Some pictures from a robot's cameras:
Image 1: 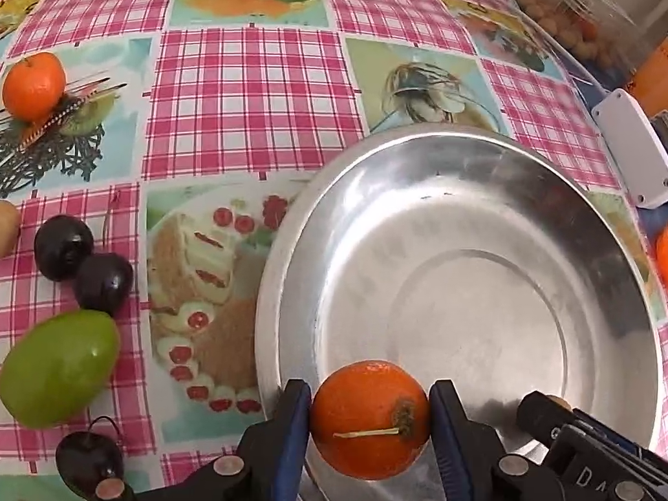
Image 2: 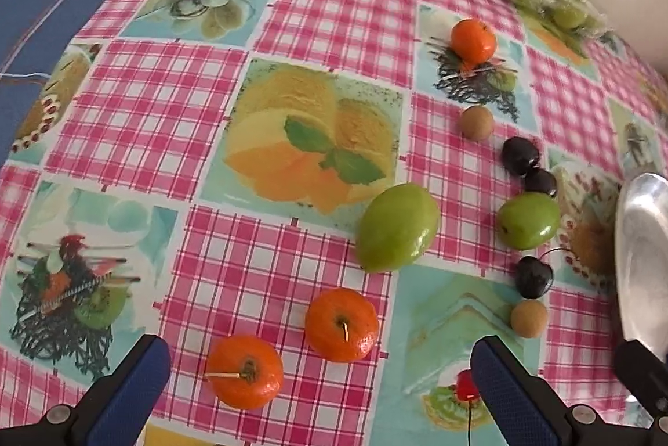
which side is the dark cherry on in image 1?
Left.
